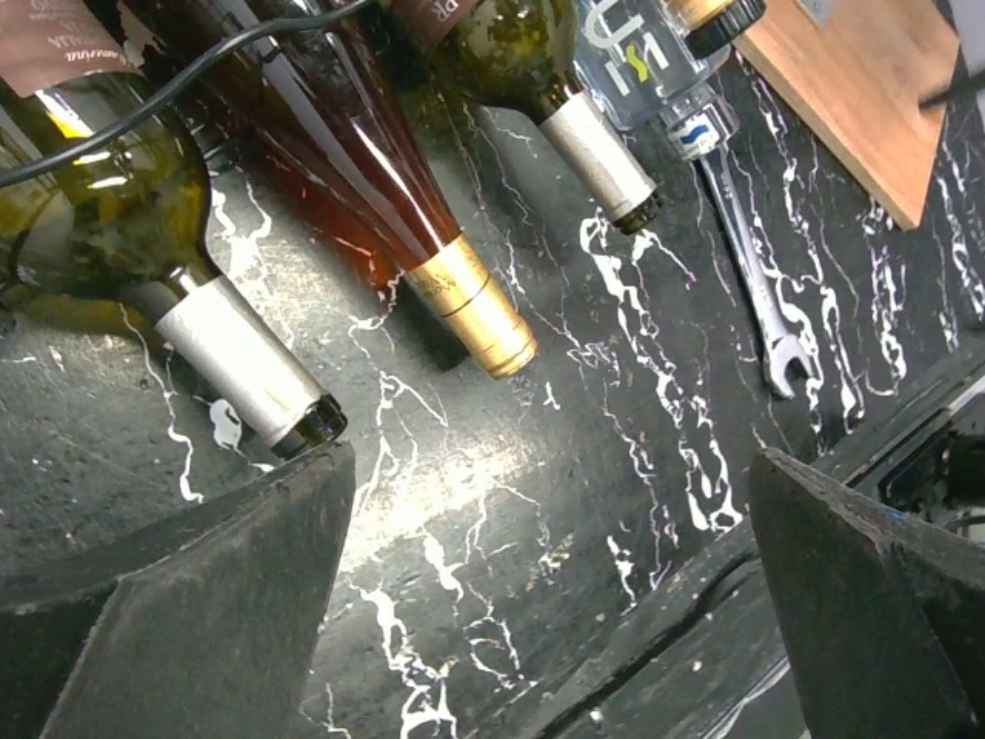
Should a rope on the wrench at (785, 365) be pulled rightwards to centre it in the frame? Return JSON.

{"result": "no"}

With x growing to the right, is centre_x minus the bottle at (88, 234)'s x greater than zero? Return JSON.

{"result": "yes"}

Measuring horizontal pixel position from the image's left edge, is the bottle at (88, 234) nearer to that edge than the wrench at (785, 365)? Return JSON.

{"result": "yes"}

